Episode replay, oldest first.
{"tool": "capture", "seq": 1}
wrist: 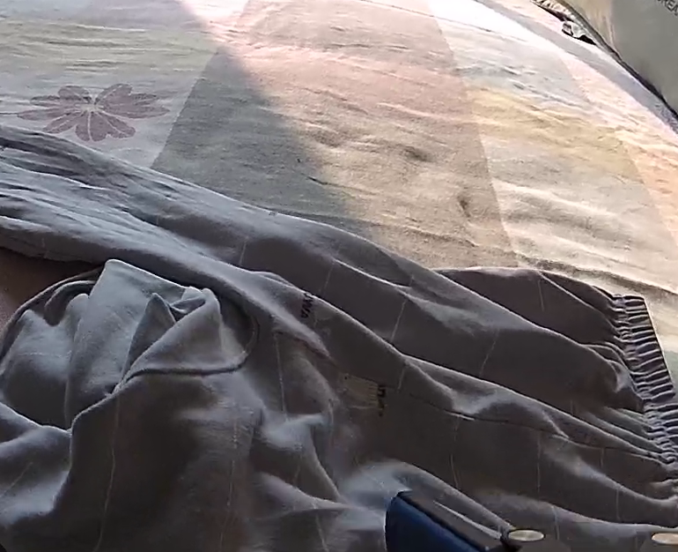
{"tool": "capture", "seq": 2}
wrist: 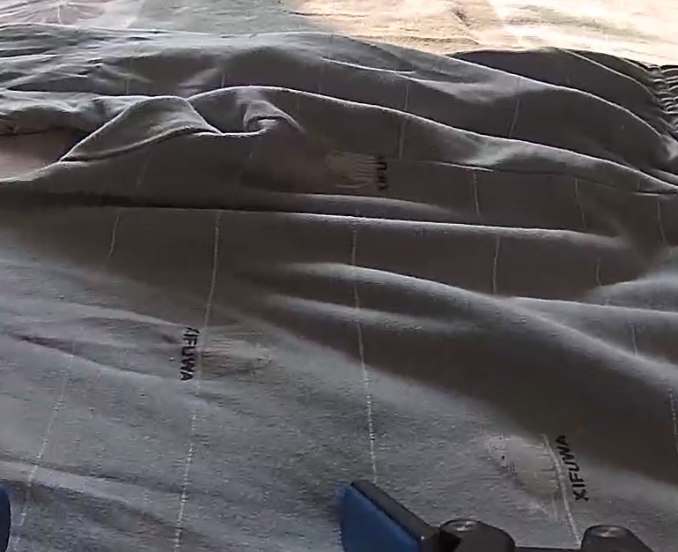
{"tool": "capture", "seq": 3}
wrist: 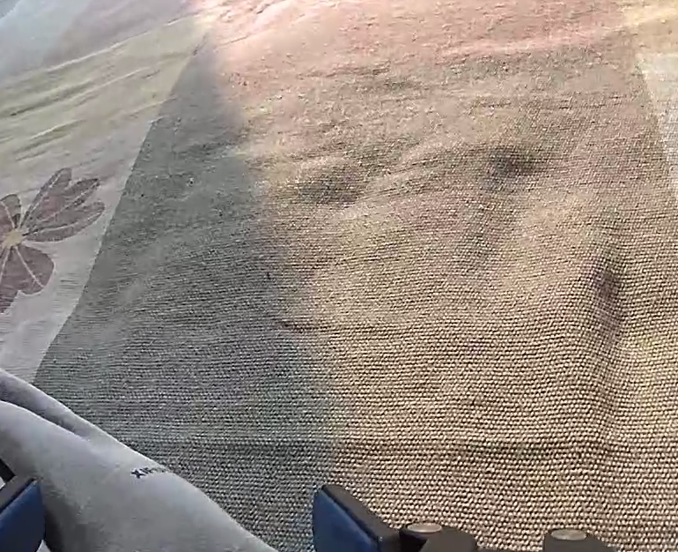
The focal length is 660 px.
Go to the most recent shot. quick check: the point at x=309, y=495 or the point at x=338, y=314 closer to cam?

point at x=309, y=495

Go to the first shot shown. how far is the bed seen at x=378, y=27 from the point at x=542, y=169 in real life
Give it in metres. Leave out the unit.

0.312

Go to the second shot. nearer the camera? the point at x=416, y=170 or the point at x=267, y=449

point at x=267, y=449

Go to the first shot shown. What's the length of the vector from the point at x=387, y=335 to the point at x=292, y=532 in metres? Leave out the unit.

0.128

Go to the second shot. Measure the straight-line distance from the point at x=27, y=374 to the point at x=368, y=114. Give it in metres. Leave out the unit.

0.158

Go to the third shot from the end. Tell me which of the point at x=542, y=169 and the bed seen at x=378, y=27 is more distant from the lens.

bed seen at x=378, y=27

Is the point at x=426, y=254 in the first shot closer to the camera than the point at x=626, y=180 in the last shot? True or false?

False.

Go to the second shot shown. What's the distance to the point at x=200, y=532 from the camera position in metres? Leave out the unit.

0.149

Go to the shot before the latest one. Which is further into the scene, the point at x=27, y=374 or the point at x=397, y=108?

point at x=397, y=108

